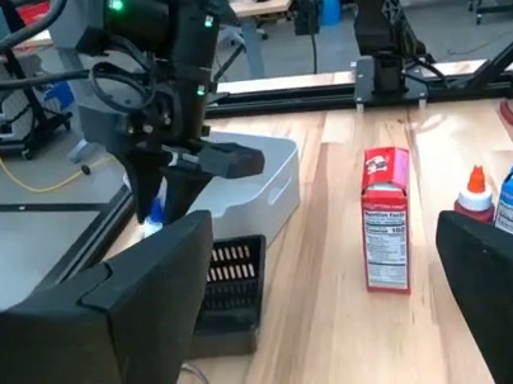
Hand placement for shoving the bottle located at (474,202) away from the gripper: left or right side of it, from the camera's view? Left.
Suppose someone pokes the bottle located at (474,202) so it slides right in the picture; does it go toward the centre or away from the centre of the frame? Away from the centre.
